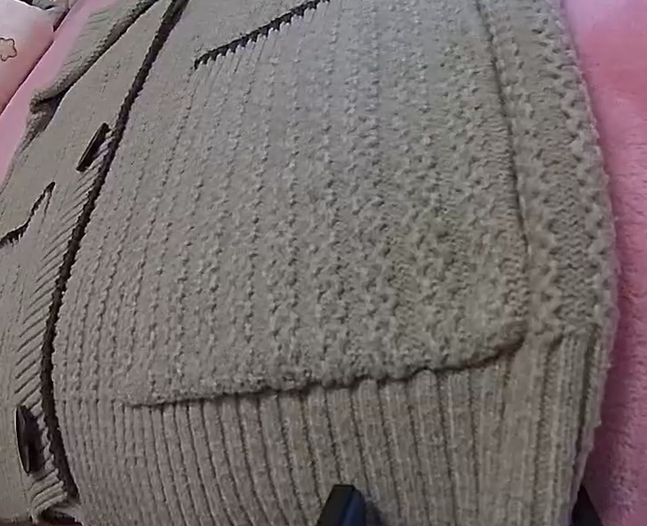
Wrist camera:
Estimate the camera's range to point x=529, y=68. In mm, please. Return JSON.
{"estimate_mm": 124}

Estimate, in the real 3D scene, the distance from point x=163, y=386 to point x=529, y=68. In mm, please. Return JSON.
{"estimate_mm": 134}

Estimate depth: point x=30, y=207. In mm, please. Return JSON.
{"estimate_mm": 381}

Which object lies further away from the lens, point x=594, y=471 or point x=513, y=188? Return JSON.
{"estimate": "point x=513, y=188"}

